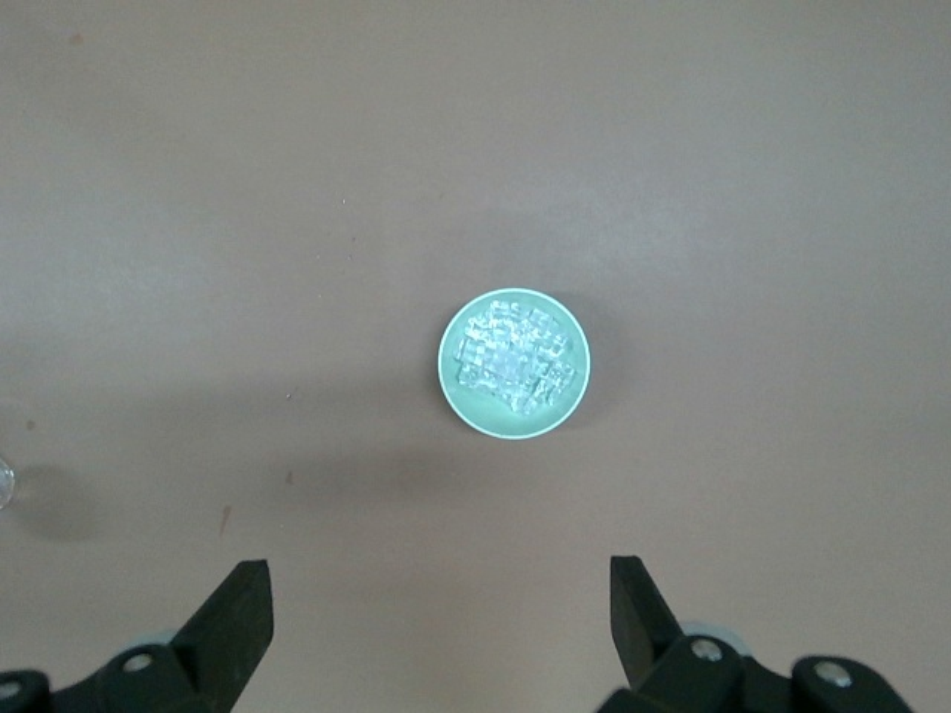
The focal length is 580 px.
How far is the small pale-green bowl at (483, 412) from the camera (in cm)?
52.6
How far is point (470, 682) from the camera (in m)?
0.605
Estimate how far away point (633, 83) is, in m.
0.525
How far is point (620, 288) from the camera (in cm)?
54.8
